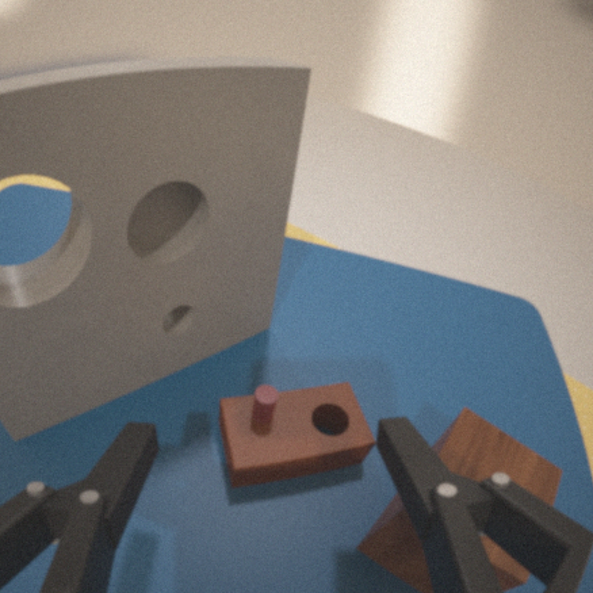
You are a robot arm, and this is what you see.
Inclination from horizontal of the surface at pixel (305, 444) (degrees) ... 0
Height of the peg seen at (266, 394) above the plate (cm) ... 1.5
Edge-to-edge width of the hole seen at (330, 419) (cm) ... 1.7
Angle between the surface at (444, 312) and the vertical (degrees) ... 90
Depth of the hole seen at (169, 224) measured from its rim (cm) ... 1.3
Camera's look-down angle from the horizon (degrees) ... 39
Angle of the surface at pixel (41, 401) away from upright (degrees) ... 0
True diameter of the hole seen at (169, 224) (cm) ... 3.5
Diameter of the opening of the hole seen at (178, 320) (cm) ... 1.7
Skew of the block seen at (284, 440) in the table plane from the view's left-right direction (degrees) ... 17
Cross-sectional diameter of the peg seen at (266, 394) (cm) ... 0.9
